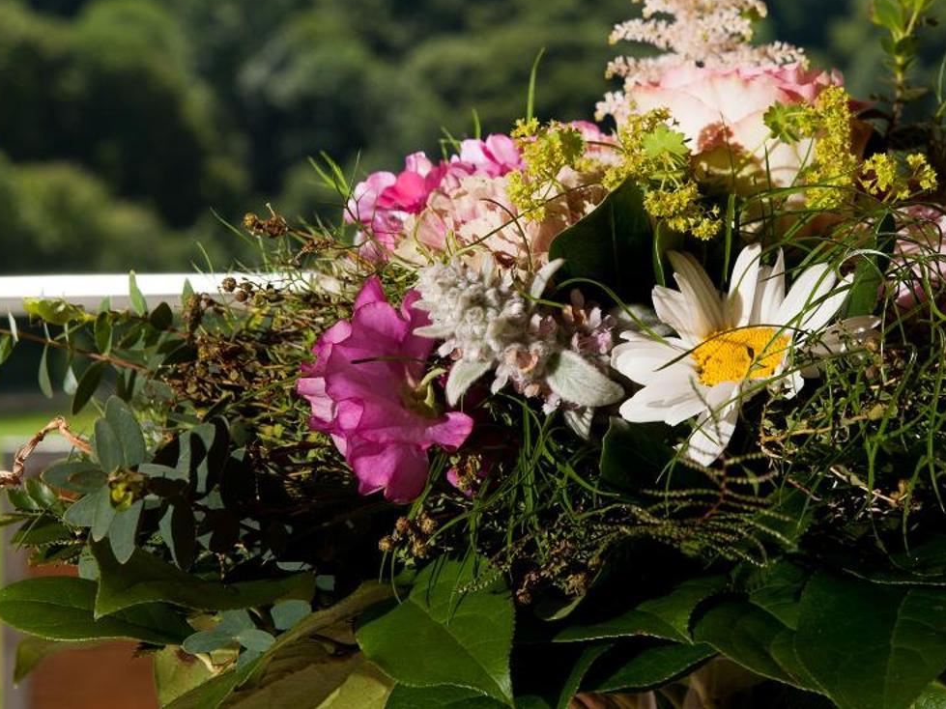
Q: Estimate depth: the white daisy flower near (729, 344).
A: Its depth is about 74.6 centimeters.
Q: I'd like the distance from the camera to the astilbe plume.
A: About 85.4 centimeters.
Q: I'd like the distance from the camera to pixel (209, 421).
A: Estimated at 79.0 centimeters.
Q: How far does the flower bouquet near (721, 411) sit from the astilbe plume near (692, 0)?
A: About 17.0 centimeters apart.
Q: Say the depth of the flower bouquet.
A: Estimated at 73.4 centimeters.
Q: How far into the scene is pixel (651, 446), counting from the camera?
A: Its depth is about 75.3 centimeters.
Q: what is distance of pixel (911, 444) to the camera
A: The depth is 74.6 centimeters.
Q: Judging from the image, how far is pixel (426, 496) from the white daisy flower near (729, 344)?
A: It comes to 10.2 centimeters.
